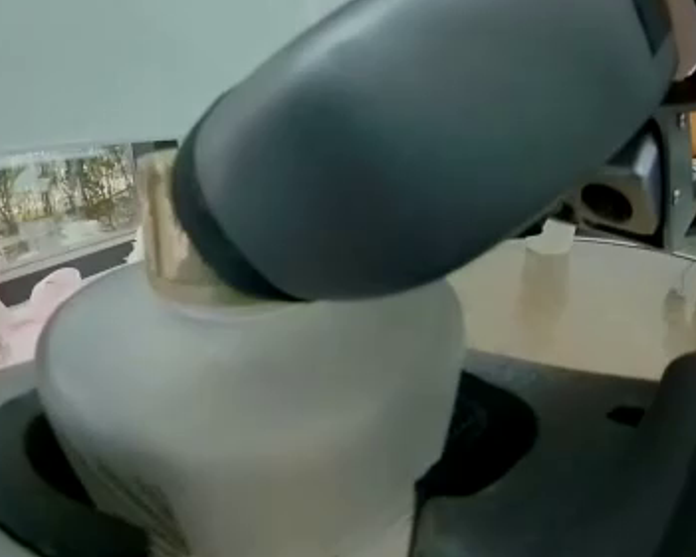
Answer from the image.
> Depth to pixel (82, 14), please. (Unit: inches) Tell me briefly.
Pixel (82, 14) sits about 11.3 inches away.
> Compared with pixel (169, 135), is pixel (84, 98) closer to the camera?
Yes
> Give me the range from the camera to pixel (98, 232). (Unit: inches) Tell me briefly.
Close to 23.4 inches.
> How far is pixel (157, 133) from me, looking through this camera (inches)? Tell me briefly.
The camera is 21.4 inches from pixel (157, 133).
